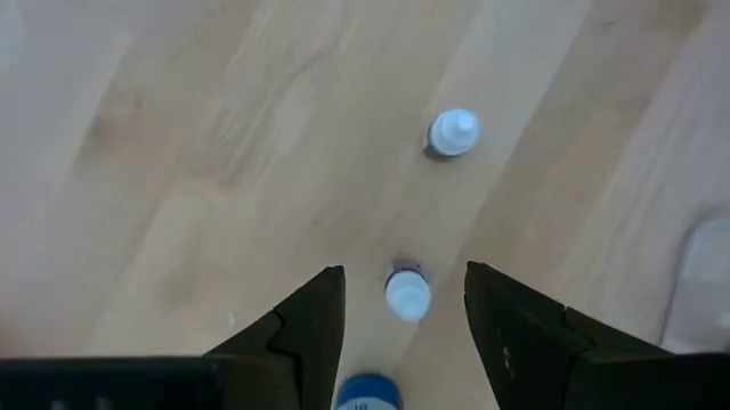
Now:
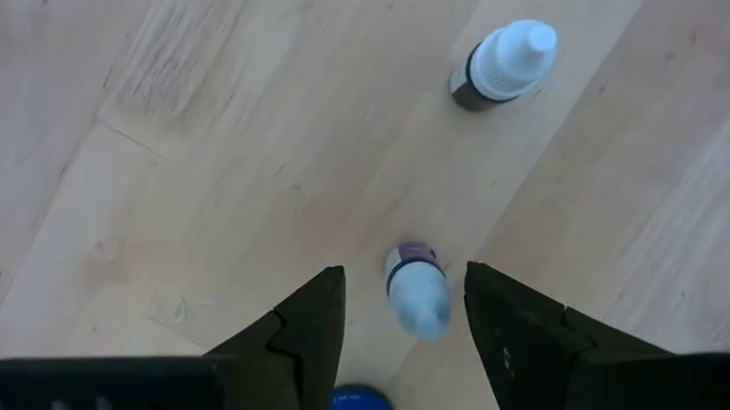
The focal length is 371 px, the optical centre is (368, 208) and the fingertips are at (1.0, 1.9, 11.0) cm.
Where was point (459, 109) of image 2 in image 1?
[428, 160]
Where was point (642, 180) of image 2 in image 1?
[570, 201]
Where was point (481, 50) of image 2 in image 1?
[435, 127]
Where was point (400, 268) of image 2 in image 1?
[393, 277]
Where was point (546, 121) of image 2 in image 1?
[492, 165]
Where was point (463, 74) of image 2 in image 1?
[428, 138]
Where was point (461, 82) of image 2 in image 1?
[426, 143]
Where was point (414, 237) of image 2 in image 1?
[404, 252]
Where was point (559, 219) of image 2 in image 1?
[511, 234]
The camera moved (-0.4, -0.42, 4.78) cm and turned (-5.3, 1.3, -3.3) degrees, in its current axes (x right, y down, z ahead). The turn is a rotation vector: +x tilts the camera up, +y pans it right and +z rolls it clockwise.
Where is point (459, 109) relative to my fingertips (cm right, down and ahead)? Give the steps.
Match in image 1: (428, 160)
Lens distortion: small
With the camera's turn undone = (428, 160) rotated by (5.3, -1.3, 3.3) degrees = (424, 128)
Shift in x = 424 - 459 = -35 px
Pixels from centre = 424 - 368 = 56 px
Depth = (focal length × move right - pixels from centre × move ahead) / shift = (371 × (-0.4) - 56 × 4.78) / (-35) = (-148.4 - 267.68) / (-35) = -416.08 / (-35) = 11.9 cm
Right of the camera = (x - centre x) × depth / focal length = (459 - 368) × 11.9 / 371 = 2.9 cm
Down from the camera = (y - centre y) × depth / focal length = (109 - 208) × 11.9 / 371 = -3.2 cm
From the fingertips = (right, down, depth) - fingertips = (2.9, -3.2, 11.9) - (1.0, 1.9, 11.0) = (1.9, -5.1, 0.9) cm
Would closing now pinch that exact spot? no
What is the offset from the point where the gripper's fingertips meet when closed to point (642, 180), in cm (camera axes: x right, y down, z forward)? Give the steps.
Match in image 1: (570, 201)
Lens distortion: small
With the camera's turn undone = (570, 201) rotated by (5.3, -1.3, 3.3) degrees = (561, 178)
Shift in x = 561 - 642 = -81 px
Pixels from centre = 561 - 368 = 193 px
Depth = (focal length × move right - pixels from centre × move ahead) / shift = (371 × (-0.4) - 193 × 4.78) / (-81) = (-148.4 - 922.54) / (-81) = -1070.94 / (-81) = 13.2 cm
Right of the camera ≈ 9.9 cm
Down from the camera ≈ -1.0 cm
From the fingertips = (right, down, depth) - fingertips = (9.9, -1.0, 13.2) - (1.0, 1.9, 11.0) = (8.9, -2.9, 2.2) cm
Would closing now pinch that exact spot? no
